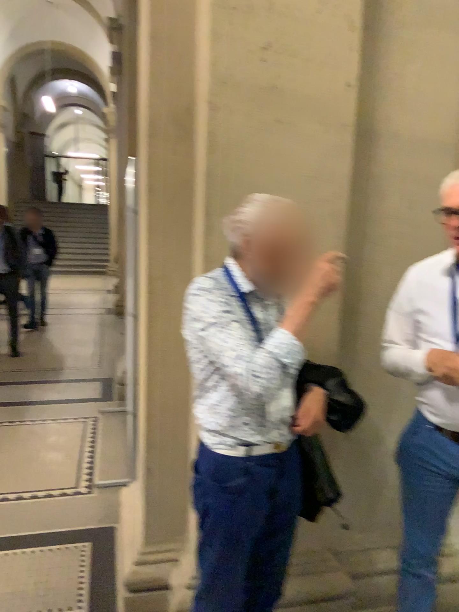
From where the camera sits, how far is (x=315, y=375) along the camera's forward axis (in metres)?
1.61

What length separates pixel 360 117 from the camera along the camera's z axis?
1.92 m

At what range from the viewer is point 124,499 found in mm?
2465

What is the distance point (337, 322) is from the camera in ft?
6.54

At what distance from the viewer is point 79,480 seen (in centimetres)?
309

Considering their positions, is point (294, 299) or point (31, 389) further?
point (31, 389)

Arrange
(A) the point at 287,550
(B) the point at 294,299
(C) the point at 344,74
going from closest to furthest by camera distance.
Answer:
(B) the point at 294,299, (A) the point at 287,550, (C) the point at 344,74

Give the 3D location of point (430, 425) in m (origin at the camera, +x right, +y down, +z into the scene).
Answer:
(0.62, 0.38, 1.58)

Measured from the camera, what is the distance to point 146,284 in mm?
2018

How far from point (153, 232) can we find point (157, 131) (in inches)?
14.4

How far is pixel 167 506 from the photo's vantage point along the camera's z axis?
6.76 feet

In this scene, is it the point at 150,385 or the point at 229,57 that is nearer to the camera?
the point at 229,57

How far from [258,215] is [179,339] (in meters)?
0.74

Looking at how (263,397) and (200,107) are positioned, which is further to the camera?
(200,107)

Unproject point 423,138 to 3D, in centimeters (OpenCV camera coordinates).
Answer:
(75, -65, 198)

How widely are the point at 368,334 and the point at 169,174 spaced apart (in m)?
1.01

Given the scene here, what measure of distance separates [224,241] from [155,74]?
66 cm

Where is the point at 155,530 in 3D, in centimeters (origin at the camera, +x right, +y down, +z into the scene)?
(-31, 92, 207)

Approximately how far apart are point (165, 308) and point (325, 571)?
1.22 meters

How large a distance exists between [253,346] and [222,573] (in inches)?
26.0

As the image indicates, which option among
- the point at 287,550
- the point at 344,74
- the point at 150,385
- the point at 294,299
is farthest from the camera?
the point at 150,385

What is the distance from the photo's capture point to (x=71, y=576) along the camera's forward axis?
2.28m

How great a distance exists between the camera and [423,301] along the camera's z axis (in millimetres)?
1606
